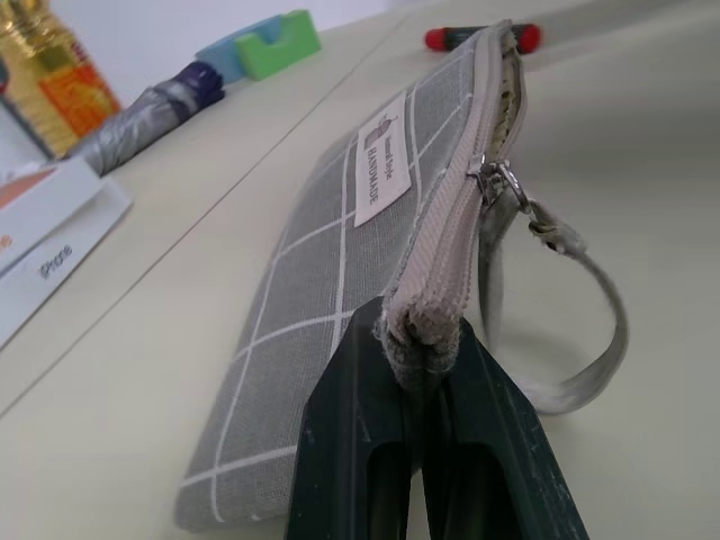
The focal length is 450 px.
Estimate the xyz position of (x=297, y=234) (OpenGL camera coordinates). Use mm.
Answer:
(-25, 15, -175)

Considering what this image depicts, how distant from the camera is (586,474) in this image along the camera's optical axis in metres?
0.091

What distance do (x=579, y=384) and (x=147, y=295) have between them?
0.215m

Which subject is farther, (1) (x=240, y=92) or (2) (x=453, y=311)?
(1) (x=240, y=92)

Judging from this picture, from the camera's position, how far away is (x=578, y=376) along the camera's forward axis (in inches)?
4.18

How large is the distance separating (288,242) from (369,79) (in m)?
0.264

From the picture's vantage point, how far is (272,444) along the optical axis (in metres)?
0.107

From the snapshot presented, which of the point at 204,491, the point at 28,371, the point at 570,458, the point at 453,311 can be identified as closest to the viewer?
the point at 453,311

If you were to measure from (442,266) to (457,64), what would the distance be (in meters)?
0.109

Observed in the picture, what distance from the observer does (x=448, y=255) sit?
2.77 inches

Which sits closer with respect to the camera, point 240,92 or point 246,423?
point 246,423

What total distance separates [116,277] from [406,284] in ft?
0.854

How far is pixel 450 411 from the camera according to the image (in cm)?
6.3

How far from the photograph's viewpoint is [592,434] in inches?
3.76

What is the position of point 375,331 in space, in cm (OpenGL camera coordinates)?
(0.2, -1.0, -7.5)

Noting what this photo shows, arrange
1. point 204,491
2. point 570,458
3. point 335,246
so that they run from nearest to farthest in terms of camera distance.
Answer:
1. point 570,458
2. point 204,491
3. point 335,246

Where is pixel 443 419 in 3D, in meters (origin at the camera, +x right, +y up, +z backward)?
(0.012, -0.021, -0.064)

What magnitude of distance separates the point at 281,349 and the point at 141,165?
1.318 feet

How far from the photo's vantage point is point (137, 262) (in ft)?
0.915

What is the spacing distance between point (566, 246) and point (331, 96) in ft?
1.130

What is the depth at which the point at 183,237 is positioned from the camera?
280 mm

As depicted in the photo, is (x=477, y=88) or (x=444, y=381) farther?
(x=477, y=88)

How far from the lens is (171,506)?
12.1 cm
